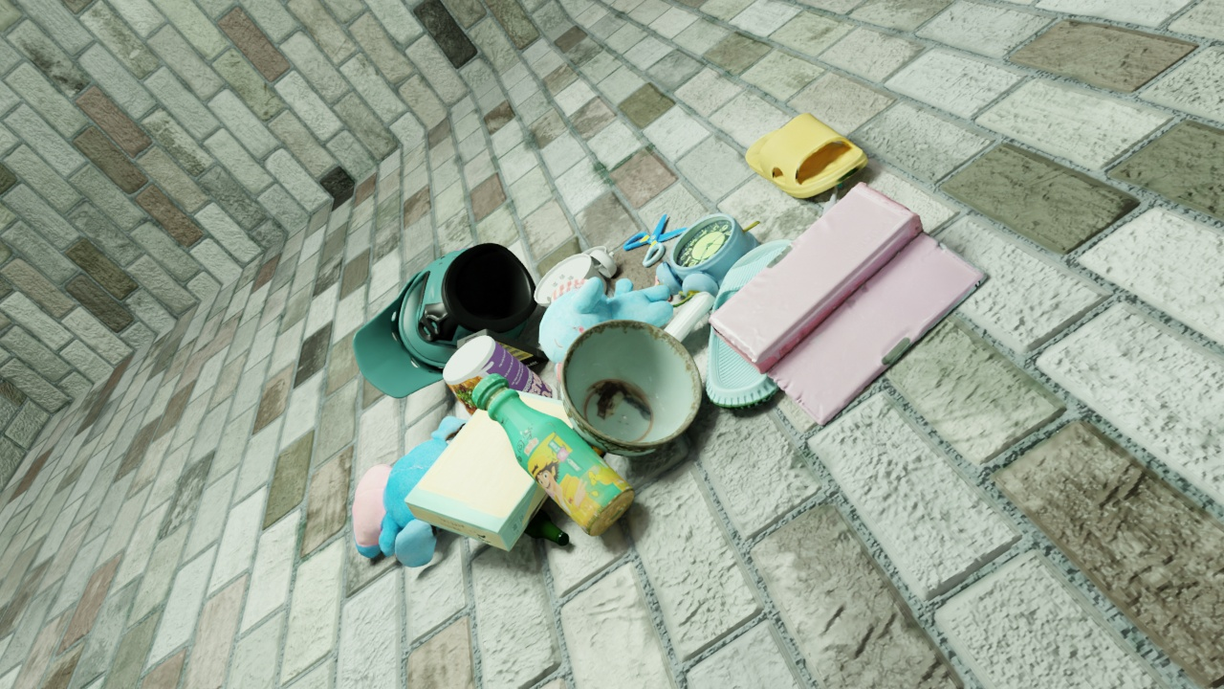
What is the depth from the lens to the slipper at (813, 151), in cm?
121.8
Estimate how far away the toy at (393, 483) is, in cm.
114.9
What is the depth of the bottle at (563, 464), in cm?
94.9
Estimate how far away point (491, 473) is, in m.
1.002
